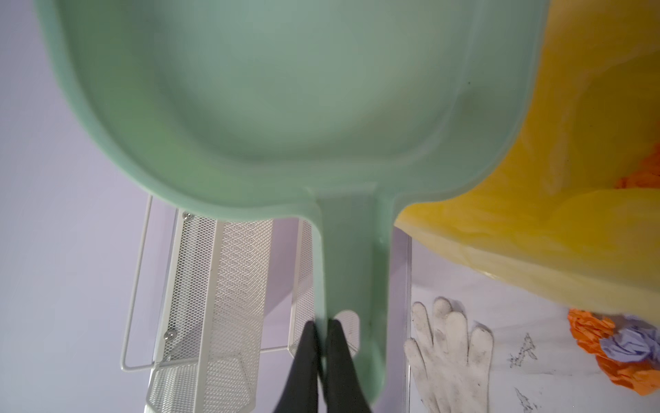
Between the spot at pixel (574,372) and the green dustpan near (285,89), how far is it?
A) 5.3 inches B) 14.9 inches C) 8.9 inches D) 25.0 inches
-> B
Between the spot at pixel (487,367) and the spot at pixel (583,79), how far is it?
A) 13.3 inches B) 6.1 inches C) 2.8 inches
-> A
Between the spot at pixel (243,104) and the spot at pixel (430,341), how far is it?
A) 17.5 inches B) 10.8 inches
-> A
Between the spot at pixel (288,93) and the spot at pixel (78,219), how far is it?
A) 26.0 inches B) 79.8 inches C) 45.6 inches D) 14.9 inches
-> D
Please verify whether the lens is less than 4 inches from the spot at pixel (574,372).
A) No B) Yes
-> A
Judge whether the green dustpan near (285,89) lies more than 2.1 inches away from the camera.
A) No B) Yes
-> B
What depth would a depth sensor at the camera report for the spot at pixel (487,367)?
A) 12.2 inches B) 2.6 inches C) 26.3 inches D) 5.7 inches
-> A
